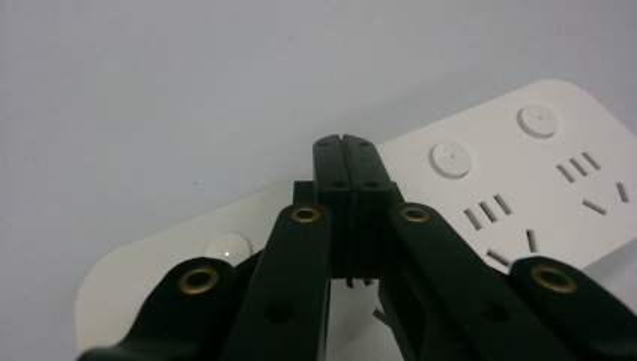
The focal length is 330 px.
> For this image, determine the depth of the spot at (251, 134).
0.163 m
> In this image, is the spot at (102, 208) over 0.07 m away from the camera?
yes
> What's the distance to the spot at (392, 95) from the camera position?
0.177 m
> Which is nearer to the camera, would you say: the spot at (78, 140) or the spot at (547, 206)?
the spot at (547, 206)
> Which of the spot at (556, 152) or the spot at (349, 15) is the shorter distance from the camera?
the spot at (556, 152)
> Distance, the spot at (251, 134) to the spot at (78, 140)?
0.085 m
